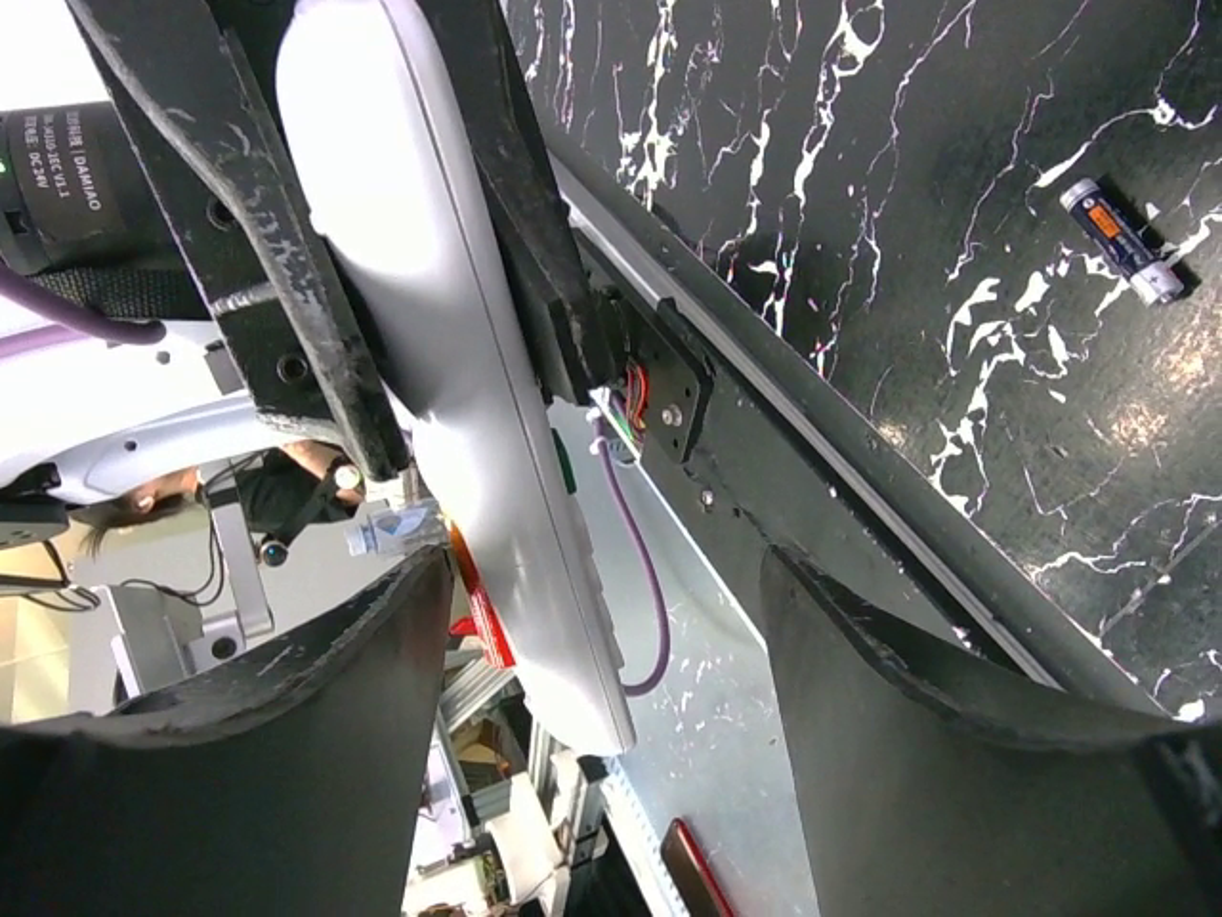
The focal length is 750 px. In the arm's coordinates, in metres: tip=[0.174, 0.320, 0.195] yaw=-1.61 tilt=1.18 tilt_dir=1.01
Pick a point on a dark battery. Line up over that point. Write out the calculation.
Dark battery: at (1148, 276)
Where the gripper would land: (609, 564)
Offset right in the picture ≈ -0.009 m, ignoring height (the point only appears right of the landing spot because of the viewpoint)
Offset up in the picture ≈ 0.044 m
Picture right, in the arm's axes = (cos(yaw), sin(yaw)) = (cos(-1.61), sin(-1.61)) = (-0.039, -0.999)
Picture up, in the arm's axes = (-sin(yaw), cos(yaw)) = (0.999, -0.039)
Move = offset right · picture right + offset up · picture up = -0.009 · (-0.039, -0.999) + 0.044 · (0.999, -0.039) = (0.044, 0.007) m
Target = tip + move = (0.174, 0.320) + (0.044, 0.007) = (0.218, 0.327) m
Length of the move = √(0.044² + 0.007²) = 0.045 m
Lined up before the move (within 0.02 m)? 0.045 ≥ 0.02, so no
